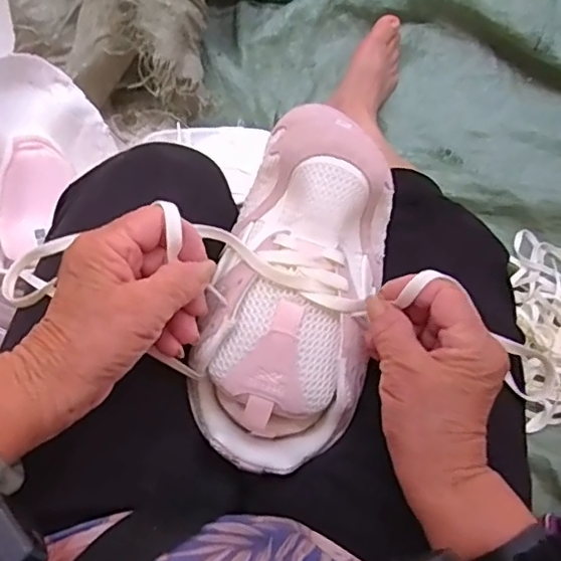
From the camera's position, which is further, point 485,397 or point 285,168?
point 285,168

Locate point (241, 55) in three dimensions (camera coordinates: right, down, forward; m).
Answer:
(-0.052, -0.299, 0.784)

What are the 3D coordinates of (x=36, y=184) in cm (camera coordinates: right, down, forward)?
(-22.3, -8.8, 53.7)

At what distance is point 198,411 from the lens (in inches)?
14.54

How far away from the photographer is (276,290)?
349 millimetres

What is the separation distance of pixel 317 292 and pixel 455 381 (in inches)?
3.76

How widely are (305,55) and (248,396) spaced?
1.919 ft

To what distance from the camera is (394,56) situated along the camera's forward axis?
77.0 centimetres

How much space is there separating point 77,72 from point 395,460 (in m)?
0.603

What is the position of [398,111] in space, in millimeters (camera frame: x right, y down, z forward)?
(158, -227, 787)

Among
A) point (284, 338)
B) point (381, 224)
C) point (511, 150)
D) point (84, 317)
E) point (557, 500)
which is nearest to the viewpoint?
point (84, 317)

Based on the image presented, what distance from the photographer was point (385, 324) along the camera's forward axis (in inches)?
12.88

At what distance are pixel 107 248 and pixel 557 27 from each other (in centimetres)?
70.7

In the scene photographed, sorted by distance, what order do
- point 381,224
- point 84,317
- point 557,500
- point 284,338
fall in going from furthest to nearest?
1. point 557,500
2. point 381,224
3. point 284,338
4. point 84,317

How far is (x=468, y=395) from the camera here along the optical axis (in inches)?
11.54

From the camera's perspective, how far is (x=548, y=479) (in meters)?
0.680

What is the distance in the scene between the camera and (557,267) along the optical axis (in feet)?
2.409

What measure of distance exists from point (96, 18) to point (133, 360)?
0.535 m

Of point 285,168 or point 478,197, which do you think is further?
point 478,197

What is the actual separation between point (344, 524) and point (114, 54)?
1.944 ft

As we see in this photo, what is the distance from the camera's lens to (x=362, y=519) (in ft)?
1.105

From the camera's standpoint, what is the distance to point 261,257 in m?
0.350

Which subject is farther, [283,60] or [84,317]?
[283,60]
